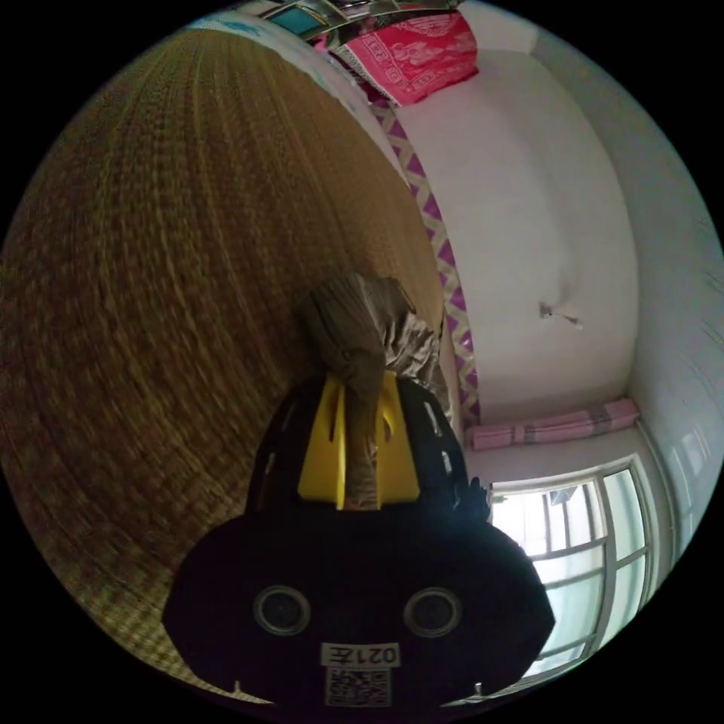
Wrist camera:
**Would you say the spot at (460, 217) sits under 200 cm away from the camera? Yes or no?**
Yes.

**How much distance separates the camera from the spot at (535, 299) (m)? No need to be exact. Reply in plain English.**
The spot at (535, 299) is at a depth of 1.46 m.

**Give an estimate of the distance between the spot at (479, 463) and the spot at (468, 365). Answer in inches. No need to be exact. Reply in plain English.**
Measured in 3D, the distance from the spot at (479, 463) to the spot at (468, 365) is 41 in.

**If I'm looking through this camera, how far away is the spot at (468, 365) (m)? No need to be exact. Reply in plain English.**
The camera is separated from the spot at (468, 365) by 2.02 m.

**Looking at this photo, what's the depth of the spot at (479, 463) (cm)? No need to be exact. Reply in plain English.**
From where the picture was taken, the spot at (479, 463) is about 189 cm away.

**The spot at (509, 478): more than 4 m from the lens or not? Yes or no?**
No.

